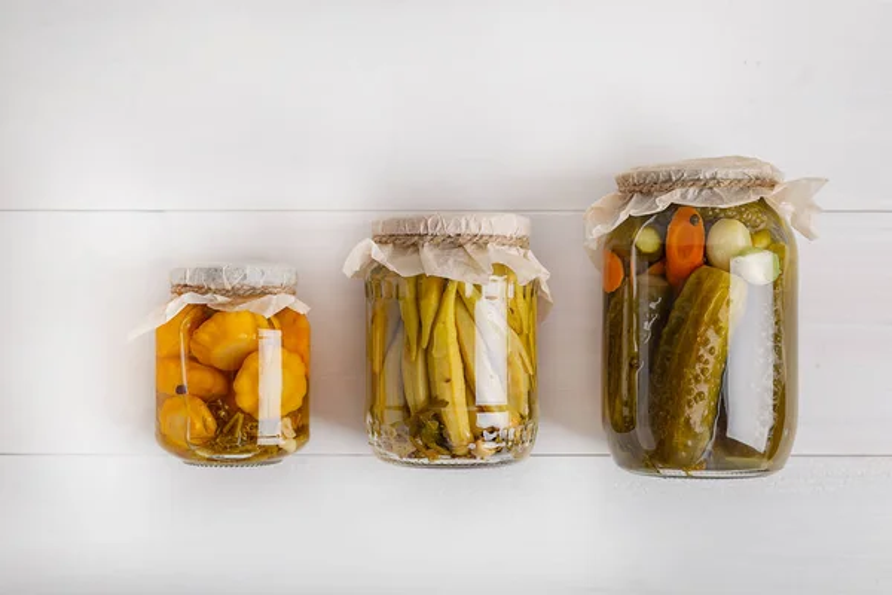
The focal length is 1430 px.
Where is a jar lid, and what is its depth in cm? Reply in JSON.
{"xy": [700, 176], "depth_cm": 74.8}
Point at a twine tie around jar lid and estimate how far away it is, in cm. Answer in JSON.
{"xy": [693, 183], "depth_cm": 75.0}
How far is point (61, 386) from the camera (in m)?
0.834
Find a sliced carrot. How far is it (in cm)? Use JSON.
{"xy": [684, 246], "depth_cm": 75.0}
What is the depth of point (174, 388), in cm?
77.3
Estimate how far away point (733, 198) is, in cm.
74.6
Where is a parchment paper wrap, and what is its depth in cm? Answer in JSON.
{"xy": [702, 192], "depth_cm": 74.9}
